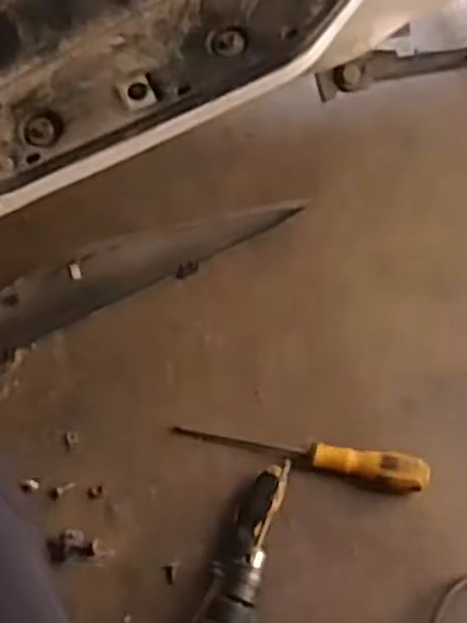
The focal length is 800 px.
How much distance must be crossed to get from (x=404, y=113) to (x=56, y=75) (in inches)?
21.15

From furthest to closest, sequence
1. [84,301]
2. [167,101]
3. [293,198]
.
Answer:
1. [293,198]
2. [84,301]
3. [167,101]

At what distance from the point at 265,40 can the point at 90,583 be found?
1.631ft

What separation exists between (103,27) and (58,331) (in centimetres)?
34.3

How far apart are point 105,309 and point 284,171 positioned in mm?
281

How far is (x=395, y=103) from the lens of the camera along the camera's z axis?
1.028 meters

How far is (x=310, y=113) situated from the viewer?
1.024 m

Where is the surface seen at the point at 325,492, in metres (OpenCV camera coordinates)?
(0.088, 0.173, 0.770)

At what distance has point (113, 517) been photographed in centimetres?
76.4

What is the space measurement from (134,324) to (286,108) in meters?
0.361

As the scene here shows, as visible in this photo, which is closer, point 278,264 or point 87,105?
point 87,105

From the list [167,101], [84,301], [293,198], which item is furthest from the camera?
[293,198]

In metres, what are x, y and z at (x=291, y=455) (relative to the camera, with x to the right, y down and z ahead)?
(0.056, 0.140, 0.785)

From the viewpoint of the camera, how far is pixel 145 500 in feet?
2.528

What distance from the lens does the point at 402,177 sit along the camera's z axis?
0.966 m

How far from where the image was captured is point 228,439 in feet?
2.610

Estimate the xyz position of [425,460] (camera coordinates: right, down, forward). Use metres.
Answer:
(0.190, 0.147, 0.799)

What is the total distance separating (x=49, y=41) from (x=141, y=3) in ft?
0.266

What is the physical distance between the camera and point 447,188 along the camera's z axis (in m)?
0.955

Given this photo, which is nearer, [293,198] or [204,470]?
[204,470]

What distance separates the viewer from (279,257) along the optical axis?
904 mm

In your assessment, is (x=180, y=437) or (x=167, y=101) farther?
(x=180, y=437)

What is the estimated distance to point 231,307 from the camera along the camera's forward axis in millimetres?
872
